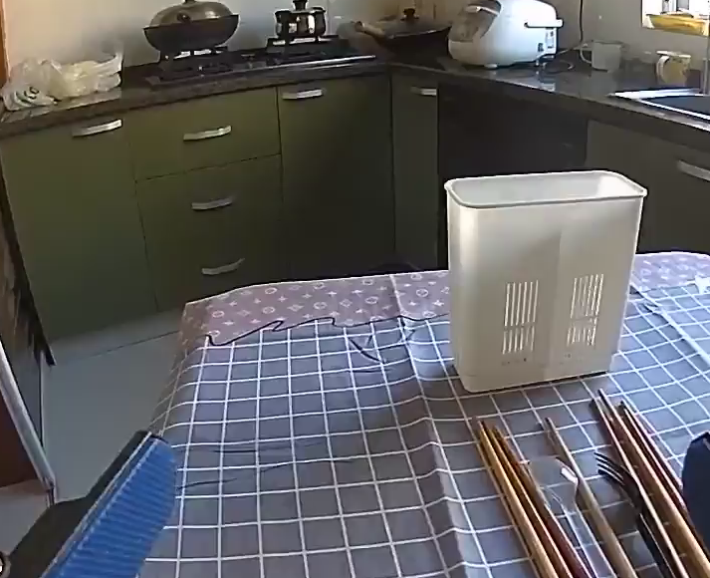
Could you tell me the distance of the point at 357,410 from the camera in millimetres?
465

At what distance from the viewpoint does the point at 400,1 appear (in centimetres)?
238.7

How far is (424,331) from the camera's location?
56.1cm

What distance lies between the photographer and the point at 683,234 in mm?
1062

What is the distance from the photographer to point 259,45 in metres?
2.218

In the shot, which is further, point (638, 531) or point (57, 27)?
point (57, 27)

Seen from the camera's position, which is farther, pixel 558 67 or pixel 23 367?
pixel 558 67

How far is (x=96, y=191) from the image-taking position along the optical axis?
1.684 meters

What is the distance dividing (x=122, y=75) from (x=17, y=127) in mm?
545

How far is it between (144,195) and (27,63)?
0.613m

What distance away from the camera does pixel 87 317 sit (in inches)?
72.37

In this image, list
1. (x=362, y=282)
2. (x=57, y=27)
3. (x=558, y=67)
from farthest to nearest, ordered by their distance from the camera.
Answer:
(x=57, y=27)
(x=558, y=67)
(x=362, y=282)

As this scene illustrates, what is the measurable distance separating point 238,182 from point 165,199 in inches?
9.28

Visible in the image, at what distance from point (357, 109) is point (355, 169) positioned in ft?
0.689

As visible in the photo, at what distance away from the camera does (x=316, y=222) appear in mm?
2065

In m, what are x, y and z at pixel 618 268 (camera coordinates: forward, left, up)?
(0.428, -0.196, 0.015)

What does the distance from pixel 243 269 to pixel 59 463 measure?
2.913ft

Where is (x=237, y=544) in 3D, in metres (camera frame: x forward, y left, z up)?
(0.349, 0.075, -0.156)

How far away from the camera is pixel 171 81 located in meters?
1.770

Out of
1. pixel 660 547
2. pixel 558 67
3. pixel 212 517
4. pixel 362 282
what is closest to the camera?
pixel 660 547

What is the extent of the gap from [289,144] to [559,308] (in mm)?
1571

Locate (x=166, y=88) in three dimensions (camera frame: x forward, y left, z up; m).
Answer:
(1.694, 0.570, 0.585)

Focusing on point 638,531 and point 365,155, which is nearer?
point 638,531
